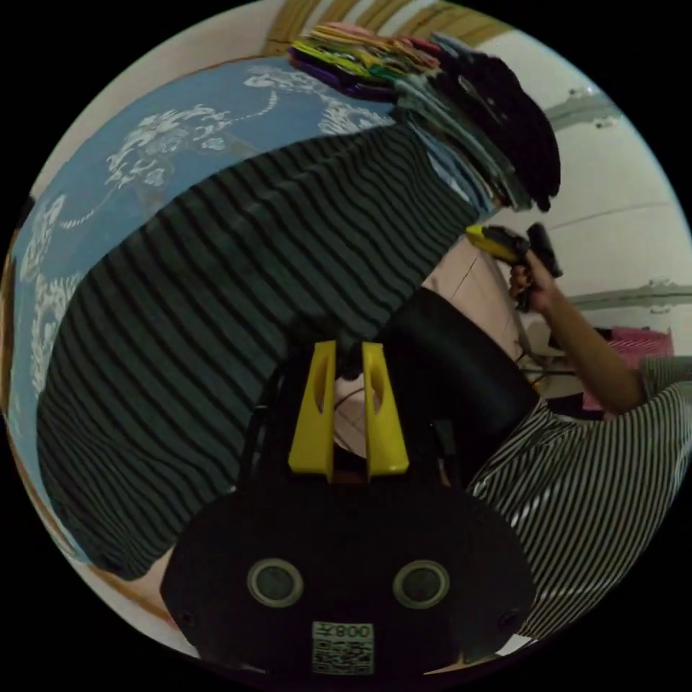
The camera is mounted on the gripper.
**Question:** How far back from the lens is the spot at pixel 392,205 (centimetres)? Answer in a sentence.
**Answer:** Measured from the camera, the spot at pixel 392,205 is 30.4 cm away.

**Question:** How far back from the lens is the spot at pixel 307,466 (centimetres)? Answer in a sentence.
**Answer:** Measured from the camera, the spot at pixel 307,466 is 6.1 cm away.

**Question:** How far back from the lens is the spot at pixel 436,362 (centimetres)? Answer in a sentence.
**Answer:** Measured from the camera, the spot at pixel 436,362 is 30.6 cm away.

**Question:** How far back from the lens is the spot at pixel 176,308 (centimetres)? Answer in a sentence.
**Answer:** Measured from the camera, the spot at pixel 176,308 is 17.7 cm away.

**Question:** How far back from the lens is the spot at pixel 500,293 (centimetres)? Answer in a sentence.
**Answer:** Measured from the camera, the spot at pixel 500,293 is 172.1 cm away.

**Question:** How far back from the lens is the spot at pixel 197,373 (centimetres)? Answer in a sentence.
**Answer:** Measured from the camera, the spot at pixel 197,373 is 19.1 cm away.

